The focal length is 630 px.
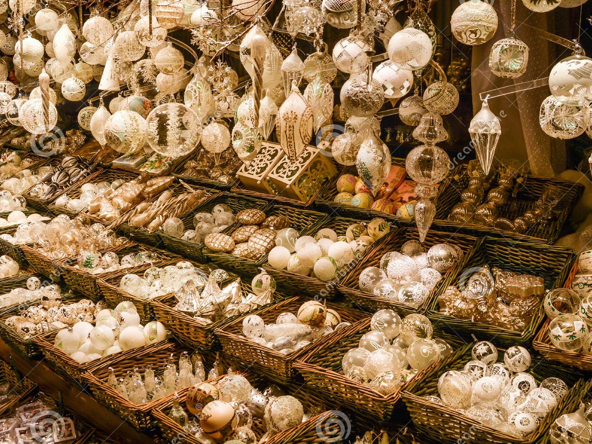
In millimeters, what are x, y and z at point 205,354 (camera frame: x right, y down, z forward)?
(-368, 539, 2539)

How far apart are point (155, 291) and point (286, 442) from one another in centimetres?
116

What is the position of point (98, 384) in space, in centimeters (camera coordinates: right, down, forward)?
(-73, 60, 229)

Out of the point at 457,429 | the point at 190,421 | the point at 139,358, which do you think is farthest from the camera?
the point at 139,358

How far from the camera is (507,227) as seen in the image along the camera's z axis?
8.22 feet

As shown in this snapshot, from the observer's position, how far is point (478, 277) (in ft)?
7.60

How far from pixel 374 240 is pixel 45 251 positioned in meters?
1.87

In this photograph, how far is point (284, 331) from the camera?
230cm

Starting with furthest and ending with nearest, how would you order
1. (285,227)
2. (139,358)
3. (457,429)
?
(285,227) > (139,358) > (457,429)

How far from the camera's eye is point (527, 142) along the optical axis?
101 inches

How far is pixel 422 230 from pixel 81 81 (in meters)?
1.82

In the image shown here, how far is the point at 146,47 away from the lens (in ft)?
7.99

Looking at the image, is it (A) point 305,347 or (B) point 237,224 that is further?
(B) point 237,224

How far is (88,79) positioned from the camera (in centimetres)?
317

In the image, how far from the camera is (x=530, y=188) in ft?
8.57

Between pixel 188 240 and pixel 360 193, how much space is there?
892 millimetres

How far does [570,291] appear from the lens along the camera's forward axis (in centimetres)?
205

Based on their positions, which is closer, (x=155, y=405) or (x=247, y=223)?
(x=155, y=405)

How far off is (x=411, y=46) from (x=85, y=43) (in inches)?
71.5

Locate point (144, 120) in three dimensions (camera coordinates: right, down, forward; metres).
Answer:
(-0.53, -0.35, 2.16)

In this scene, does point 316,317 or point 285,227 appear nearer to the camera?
point 316,317

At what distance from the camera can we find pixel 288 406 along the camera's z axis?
2.06 m

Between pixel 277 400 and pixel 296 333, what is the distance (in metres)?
0.28
